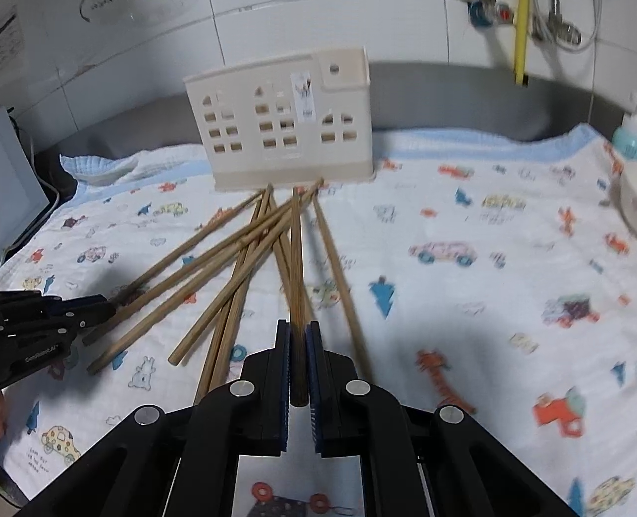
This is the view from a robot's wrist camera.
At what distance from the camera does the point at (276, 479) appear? Somewhere near 12.7 centimeters.
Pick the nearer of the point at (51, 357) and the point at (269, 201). The point at (51, 357) sits closer.
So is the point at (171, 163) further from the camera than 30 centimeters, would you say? yes
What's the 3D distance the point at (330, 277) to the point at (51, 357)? Looks like 21.1 centimeters.
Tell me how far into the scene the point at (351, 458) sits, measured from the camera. About 13.3 centimeters from the camera.
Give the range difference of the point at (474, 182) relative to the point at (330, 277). The gap is 8.0 centimeters.
